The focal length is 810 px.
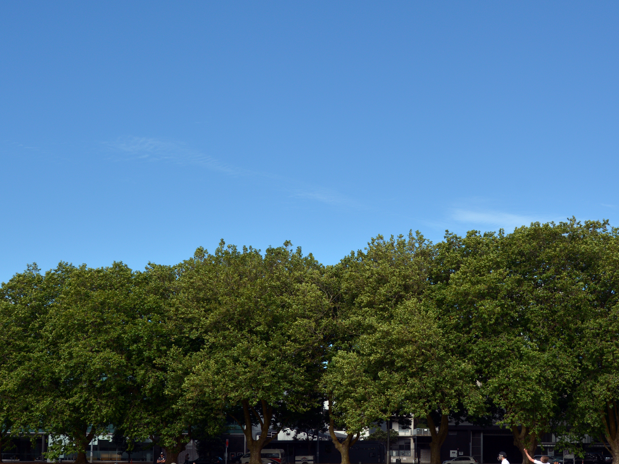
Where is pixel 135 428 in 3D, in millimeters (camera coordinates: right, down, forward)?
(-14743, 16728, 69405)

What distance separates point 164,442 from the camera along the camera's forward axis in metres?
69.1

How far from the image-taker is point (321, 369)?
2747 inches

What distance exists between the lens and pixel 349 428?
60169 mm

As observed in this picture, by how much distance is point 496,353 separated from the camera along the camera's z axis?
59.1m

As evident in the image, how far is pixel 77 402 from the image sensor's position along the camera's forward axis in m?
67.0

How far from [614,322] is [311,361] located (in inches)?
948

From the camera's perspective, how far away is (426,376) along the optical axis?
194 feet

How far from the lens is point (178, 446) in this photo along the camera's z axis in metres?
74.9

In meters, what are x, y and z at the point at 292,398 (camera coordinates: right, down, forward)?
(-1.43, 13.91, 67.78)

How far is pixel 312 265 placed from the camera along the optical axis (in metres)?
73.9

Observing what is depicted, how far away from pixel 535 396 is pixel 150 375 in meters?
31.4

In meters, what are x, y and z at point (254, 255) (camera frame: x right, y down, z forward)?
(-4.96, 2.14, 74.01)

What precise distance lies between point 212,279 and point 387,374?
18.9 metres

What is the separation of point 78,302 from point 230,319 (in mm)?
13383

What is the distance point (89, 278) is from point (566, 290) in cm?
4045

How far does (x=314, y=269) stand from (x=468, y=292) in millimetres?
15236

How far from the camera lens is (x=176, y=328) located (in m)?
70.5

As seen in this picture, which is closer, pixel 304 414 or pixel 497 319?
pixel 497 319

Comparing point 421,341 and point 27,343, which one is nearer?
point 421,341
